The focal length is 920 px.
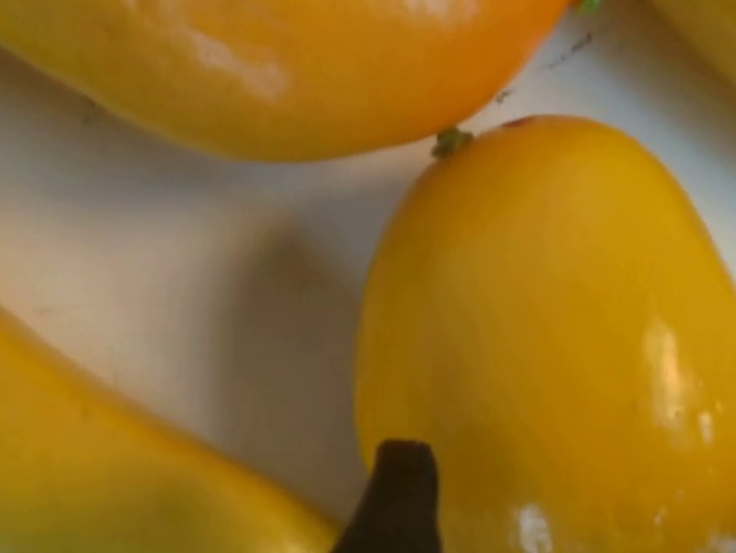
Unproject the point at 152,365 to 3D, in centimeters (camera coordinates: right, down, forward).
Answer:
(-4.2, 1.7, 18.0)

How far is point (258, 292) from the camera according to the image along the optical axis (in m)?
0.180

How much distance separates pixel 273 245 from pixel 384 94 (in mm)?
51

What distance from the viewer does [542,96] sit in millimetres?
177

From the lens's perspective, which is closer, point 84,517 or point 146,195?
point 84,517

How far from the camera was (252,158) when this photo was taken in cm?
14.9

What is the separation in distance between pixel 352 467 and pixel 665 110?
0.299 feet

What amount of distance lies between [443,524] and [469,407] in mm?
17

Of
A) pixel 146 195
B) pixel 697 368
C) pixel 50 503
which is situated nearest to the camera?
pixel 697 368

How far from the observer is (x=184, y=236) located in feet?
0.586

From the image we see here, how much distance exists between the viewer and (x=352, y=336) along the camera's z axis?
0.592ft

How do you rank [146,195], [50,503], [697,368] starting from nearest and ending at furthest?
[697,368], [50,503], [146,195]

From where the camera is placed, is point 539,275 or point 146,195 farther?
point 146,195

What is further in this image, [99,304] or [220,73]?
[99,304]

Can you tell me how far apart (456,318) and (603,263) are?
0.021m

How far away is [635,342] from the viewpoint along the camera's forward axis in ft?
0.403

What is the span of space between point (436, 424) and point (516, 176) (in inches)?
1.49

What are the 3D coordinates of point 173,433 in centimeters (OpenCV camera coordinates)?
(-3.4, 2.8, 16.2)

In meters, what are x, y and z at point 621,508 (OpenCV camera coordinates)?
(0.033, 0.030, 0.118)

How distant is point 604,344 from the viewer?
0.403 ft

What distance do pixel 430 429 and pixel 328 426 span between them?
5.4 cm

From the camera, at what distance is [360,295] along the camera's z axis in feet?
0.590

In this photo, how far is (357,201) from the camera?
17.8 centimetres
